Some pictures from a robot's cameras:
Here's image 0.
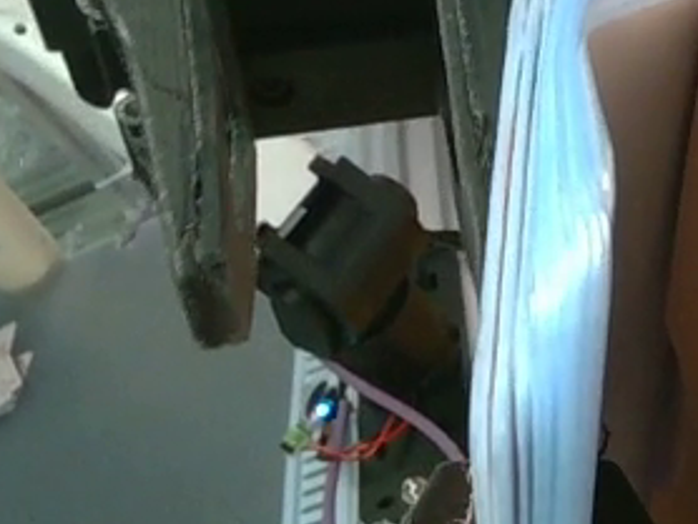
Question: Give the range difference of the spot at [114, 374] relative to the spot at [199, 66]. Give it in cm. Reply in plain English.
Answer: It's 63.6 cm farther away.

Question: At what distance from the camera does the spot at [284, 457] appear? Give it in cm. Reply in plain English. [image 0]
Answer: Its depth is about 61.9 cm.

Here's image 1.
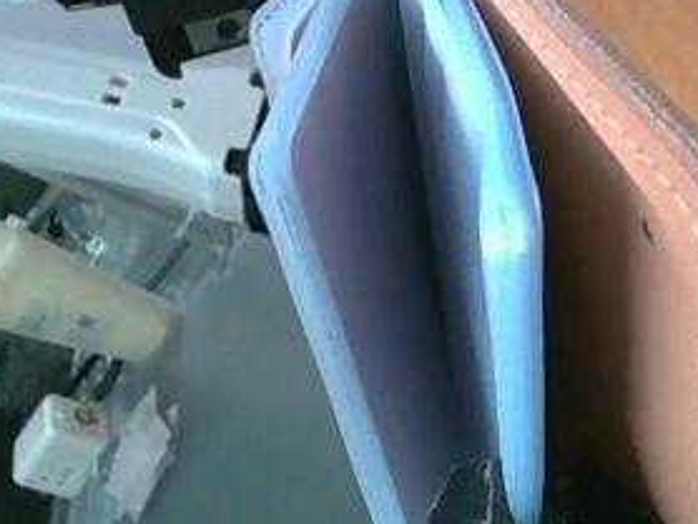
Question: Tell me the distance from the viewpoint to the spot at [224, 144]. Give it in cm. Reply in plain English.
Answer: Approximately 46.7 cm.

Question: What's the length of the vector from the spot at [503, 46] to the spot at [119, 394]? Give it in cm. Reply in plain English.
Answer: Estimated: 88.9 cm.

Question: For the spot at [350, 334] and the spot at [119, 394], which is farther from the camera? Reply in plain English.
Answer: The farther one is the spot at [119, 394].

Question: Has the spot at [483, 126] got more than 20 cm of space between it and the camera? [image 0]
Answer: No.

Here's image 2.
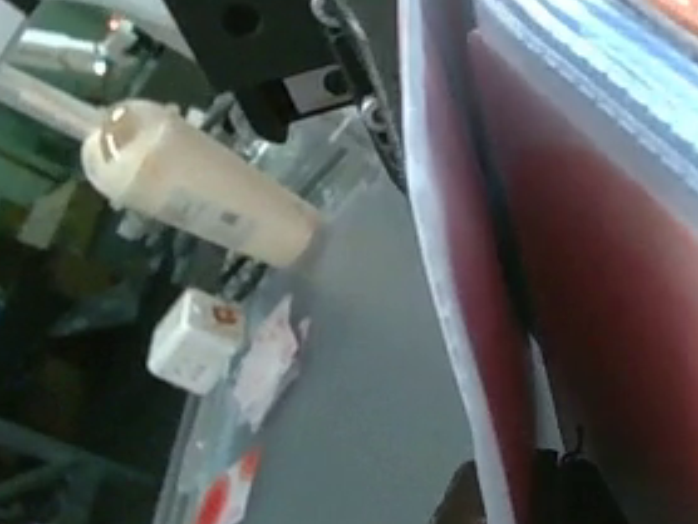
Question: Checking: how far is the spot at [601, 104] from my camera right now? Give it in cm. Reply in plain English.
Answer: Somewhere near 7.5 cm.

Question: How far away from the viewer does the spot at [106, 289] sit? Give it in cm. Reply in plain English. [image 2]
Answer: Roughly 528.8 cm from the viewpoint.

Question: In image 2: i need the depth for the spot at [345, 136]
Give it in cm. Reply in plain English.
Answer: About 81.0 cm.

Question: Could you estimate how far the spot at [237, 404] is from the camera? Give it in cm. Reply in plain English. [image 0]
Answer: The camera is 67.0 cm from the spot at [237, 404].

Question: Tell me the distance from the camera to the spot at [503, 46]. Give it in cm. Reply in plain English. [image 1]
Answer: About 8.6 cm from the camera.

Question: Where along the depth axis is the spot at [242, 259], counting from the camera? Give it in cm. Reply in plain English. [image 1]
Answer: Somewhere near 84.6 cm.

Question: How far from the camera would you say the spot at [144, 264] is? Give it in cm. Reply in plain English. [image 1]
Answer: Around 103.6 cm.

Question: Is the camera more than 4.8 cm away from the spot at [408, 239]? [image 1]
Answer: Yes.

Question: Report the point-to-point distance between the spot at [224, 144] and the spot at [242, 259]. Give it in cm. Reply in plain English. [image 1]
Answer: 38.4 cm or so.

